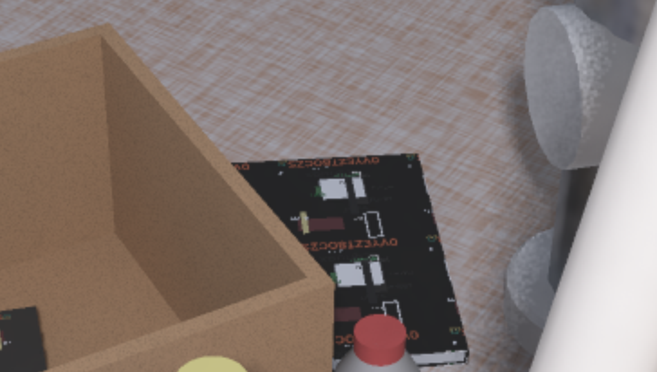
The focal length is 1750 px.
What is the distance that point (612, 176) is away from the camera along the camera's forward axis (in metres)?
0.538

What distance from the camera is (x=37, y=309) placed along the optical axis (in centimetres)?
118.0

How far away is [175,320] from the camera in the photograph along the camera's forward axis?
1174 mm

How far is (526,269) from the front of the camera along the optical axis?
1.173 m

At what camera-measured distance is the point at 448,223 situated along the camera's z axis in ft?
4.159

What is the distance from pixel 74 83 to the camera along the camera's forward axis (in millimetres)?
1157

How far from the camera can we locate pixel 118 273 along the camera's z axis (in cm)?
121.2

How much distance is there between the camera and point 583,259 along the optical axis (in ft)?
1.827

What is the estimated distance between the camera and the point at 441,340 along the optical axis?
1.149 meters
